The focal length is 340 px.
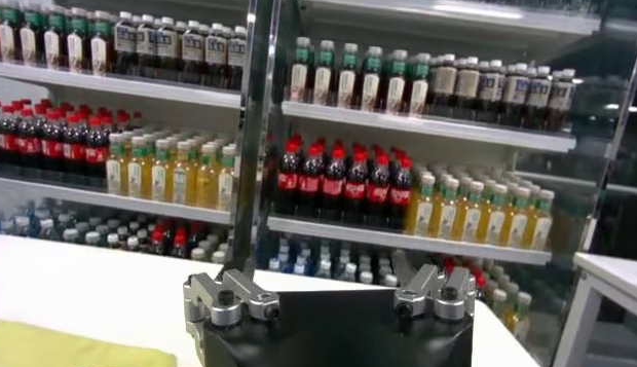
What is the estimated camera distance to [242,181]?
37.60 inches

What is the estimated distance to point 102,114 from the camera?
118.8 centimetres

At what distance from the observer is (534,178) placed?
1.20 meters

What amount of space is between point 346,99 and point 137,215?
921mm

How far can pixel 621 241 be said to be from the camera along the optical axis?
1049mm

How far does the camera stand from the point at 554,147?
3.299ft

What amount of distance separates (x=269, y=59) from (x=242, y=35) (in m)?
0.21

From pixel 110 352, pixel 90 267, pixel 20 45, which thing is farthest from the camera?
pixel 20 45

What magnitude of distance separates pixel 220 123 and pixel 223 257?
1.753 feet

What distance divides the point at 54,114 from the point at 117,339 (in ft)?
3.39

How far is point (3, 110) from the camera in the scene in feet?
3.56

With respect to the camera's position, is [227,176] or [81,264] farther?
[227,176]

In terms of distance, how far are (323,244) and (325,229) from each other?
0.22 m

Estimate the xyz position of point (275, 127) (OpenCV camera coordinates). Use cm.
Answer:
(-12.4, -16.0, 98.8)

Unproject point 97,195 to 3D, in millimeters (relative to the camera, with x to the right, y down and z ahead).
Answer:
(-693, 39, 1057)

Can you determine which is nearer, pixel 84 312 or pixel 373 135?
pixel 84 312

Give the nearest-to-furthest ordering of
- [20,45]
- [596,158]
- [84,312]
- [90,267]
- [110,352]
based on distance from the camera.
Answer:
1. [110,352]
2. [84,312]
3. [90,267]
4. [596,158]
5. [20,45]

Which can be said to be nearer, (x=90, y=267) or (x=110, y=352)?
(x=110, y=352)

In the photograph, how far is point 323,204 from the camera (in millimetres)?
1073

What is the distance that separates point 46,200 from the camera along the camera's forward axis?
4.186 ft

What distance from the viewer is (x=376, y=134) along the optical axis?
1311mm

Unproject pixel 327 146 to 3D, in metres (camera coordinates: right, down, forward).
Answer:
(0.033, -0.142, 1.317)

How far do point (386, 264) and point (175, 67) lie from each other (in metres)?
0.95
